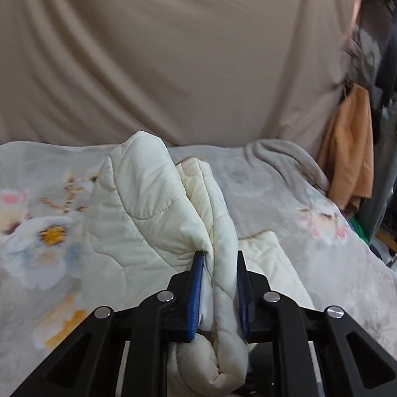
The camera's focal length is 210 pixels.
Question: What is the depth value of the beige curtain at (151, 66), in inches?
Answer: 18.7 in

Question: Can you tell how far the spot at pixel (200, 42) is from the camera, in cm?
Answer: 46.2 cm

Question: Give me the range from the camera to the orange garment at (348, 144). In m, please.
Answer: 0.651 m

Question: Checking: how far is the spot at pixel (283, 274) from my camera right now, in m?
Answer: 0.273 m

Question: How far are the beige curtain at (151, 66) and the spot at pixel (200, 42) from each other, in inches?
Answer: 5.9 in

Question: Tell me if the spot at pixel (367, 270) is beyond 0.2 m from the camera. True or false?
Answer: True

